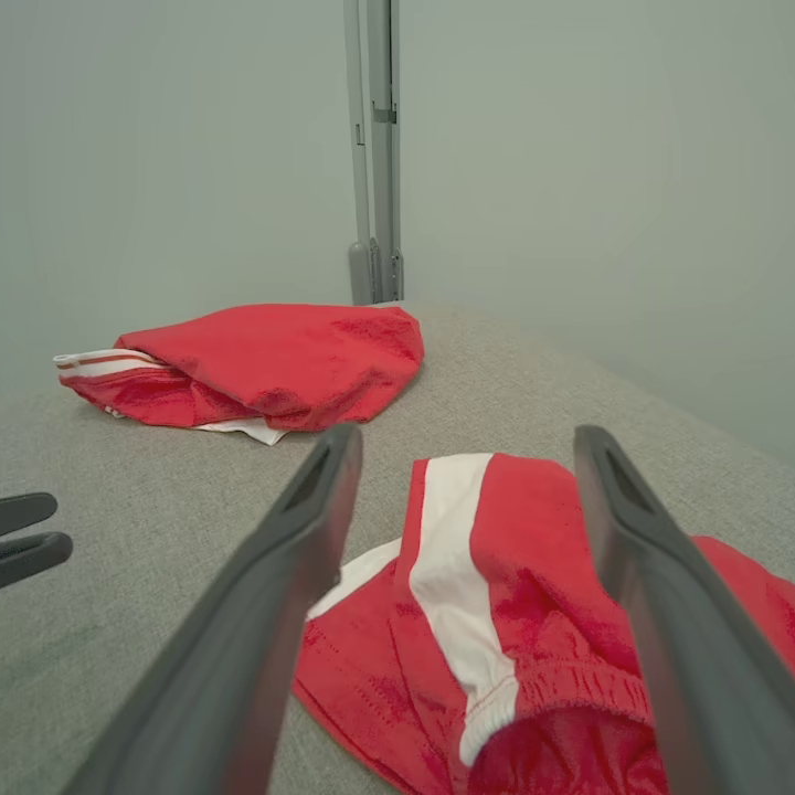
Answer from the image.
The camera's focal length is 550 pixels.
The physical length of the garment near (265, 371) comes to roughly 23.7 cm.
